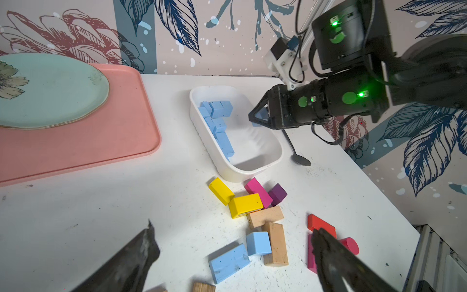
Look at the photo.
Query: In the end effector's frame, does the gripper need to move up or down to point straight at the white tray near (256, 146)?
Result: To aim directly at the white tray near (256, 146), the end effector must shift, in its own frame, down.
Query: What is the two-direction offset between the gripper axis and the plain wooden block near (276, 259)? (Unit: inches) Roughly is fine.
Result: You'd move 3 inches to the right and 7 inches down.
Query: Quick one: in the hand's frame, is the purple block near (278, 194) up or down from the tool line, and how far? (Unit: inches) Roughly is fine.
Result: The TCP, moving up or down in the gripper's own frame to center on the purple block near (278, 194), needs to go 6 inches down.
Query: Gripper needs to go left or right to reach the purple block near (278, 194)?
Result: Confirmed: right.
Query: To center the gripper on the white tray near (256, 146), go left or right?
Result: Right, as far as I can tell.
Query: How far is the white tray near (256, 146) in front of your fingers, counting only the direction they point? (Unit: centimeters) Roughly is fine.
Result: Something like 33 centimeters.
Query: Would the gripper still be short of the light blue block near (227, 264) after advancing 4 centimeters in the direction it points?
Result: yes
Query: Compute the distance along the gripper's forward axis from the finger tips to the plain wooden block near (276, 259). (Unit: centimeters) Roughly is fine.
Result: 9 centimeters in the pointing direction.
